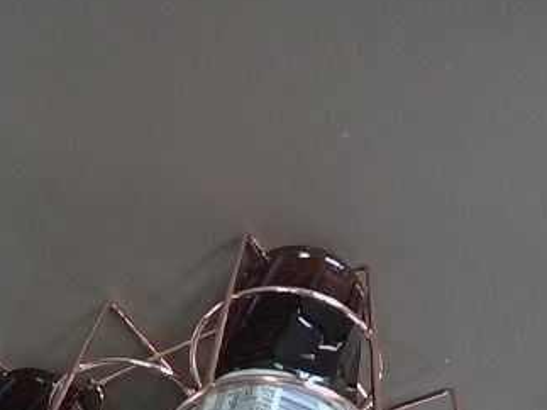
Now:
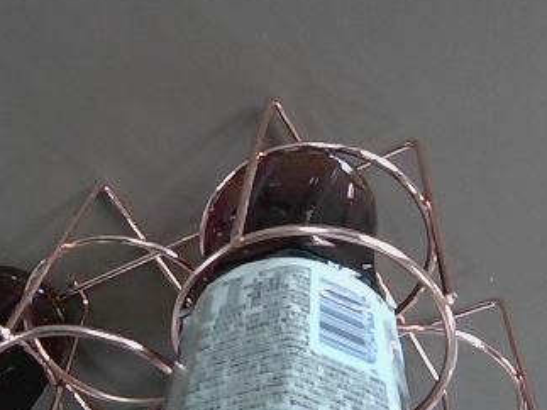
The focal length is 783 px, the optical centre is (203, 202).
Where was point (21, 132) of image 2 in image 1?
[39, 265]
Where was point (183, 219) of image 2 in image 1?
[182, 329]
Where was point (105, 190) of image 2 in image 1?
[114, 308]
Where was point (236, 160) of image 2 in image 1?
[222, 281]
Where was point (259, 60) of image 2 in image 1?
[230, 200]
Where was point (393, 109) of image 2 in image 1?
[347, 233]
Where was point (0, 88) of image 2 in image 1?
[19, 232]
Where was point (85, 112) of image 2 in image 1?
[90, 247]
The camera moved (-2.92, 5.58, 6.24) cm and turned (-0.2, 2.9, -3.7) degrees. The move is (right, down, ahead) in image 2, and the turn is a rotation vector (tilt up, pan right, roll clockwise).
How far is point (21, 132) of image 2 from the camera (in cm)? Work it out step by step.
Same point in image 1: (39, 265)
Lens distortion: small
Corrected for the turn = (39, 265) rotated by (0.2, -2.9, 3.7) degrees = (-6, 251)
Parallax in y = 251 - 132 = 119 px
Pixels from centre = 251 - 202 = 49 px
Depth = (focal length · move down - pixels from centre · move ahead) / parallax = (783 · 5.58 - 49 · 6.24) / 119 = (4369.14 - 305.76) / 119 = 4063.38 / 119 = 34.1 cm
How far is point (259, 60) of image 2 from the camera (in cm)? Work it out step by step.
Same point in image 1: (230, 200)
Lens distortion: small
Corrected for the turn = (230, 200) rotated by (0.2, -2.9, 3.7) degrees = (191, 198)
Parallax in y = 198 - 60 = 138 px
Pixels from centre = 198 - 202 = -4 px
Depth = (focal length · move down - pixels from centre · move ahead) / parallax = (783 · 5.58 - (-4) · 6.24) / 138 = (4369.14 - (-24.96)) / 138 = 4394.1 / 138 = 31.8 cm
